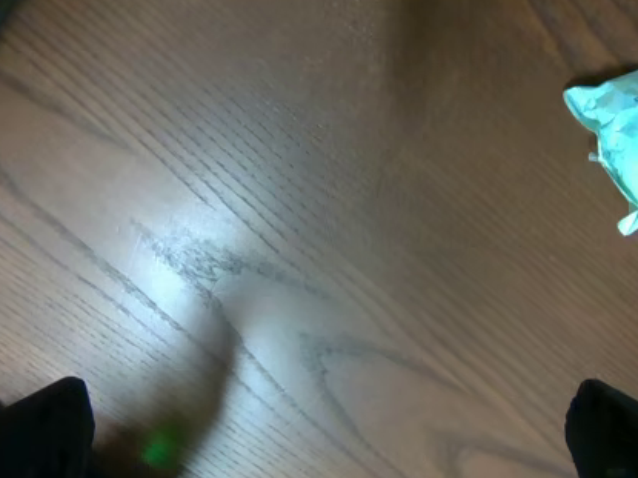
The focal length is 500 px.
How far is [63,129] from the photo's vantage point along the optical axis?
0.922 ft

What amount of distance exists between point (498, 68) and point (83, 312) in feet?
0.930

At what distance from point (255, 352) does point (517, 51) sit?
231 millimetres

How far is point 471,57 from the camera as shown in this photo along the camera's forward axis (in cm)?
26.2

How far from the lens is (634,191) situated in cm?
24.2

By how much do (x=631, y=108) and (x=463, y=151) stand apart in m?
0.083

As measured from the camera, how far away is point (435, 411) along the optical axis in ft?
1.065

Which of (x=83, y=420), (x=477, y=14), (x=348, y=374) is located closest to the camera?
(x=83, y=420)

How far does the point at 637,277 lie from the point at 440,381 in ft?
0.440

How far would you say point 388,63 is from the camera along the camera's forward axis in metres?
0.264

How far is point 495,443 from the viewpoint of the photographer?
0.331 metres

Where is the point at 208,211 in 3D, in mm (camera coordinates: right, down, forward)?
(-64, -16, 291)

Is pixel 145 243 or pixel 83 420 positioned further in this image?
pixel 145 243

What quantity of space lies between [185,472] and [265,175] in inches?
8.47

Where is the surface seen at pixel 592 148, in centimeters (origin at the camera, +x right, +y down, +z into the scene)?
(15.2, -5.0, 27.3)

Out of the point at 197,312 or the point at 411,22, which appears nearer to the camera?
the point at 411,22

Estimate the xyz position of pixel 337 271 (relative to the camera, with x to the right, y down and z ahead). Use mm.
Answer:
(11, 19, 299)

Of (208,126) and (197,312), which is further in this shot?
(197,312)

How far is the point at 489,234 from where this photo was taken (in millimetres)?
289

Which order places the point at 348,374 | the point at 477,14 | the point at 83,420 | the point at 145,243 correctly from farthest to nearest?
the point at 348,374, the point at 145,243, the point at 477,14, the point at 83,420

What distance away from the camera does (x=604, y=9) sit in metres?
0.252

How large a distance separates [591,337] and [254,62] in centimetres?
25.9

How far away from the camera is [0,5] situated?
10.06 inches
